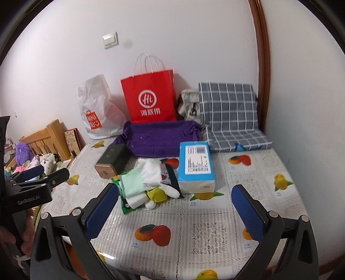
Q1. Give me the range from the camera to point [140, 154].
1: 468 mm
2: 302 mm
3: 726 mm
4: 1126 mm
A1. 1

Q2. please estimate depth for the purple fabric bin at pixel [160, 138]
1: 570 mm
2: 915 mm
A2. 1

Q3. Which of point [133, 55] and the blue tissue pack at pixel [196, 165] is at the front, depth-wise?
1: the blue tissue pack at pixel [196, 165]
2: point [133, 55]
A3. 1

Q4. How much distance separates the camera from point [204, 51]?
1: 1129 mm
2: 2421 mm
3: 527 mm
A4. 3

